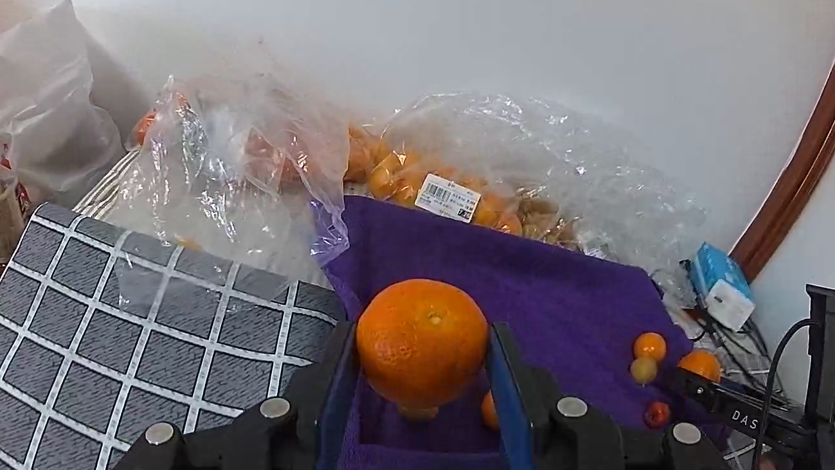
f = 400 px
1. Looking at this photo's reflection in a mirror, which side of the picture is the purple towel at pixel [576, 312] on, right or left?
Left.
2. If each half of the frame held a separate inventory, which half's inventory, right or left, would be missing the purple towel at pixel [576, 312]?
Left.
